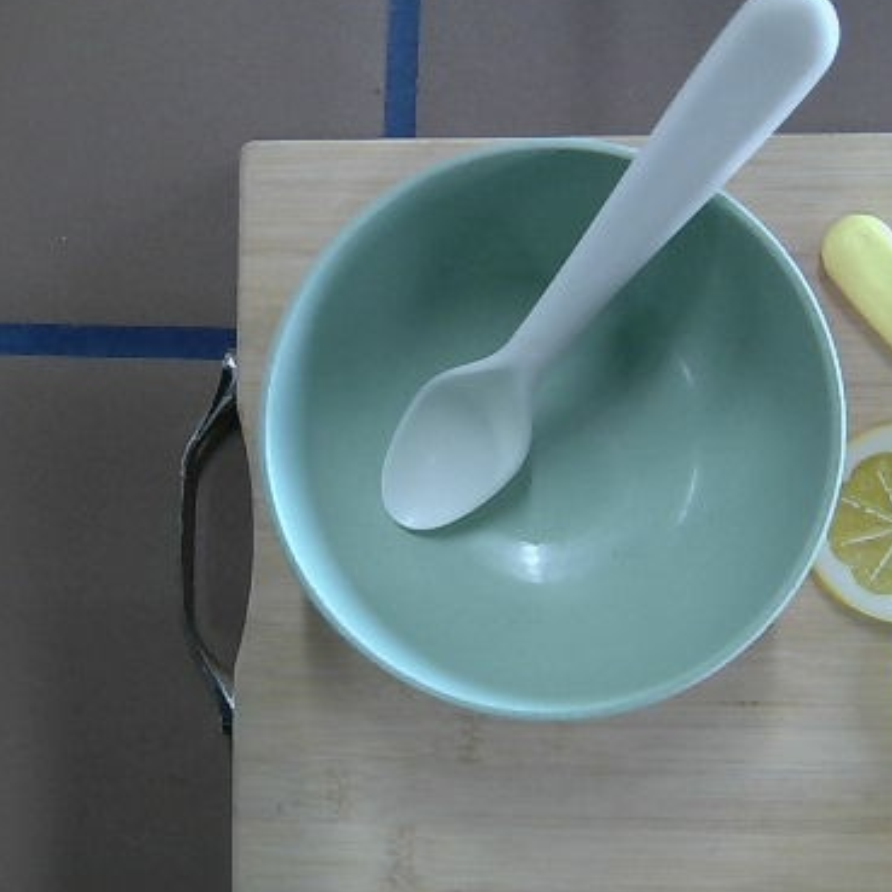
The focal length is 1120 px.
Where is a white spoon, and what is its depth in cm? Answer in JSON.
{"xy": [460, 436], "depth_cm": 29.9}
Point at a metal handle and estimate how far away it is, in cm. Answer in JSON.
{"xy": [218, 421], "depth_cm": 35.1}
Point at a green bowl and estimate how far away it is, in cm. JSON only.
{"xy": [653, 533], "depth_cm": 30.2}
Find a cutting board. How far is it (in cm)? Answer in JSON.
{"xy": [745, 811], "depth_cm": 33.1}
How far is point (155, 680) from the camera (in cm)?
35.4
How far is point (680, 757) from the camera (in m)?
0.331
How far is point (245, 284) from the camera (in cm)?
33.6
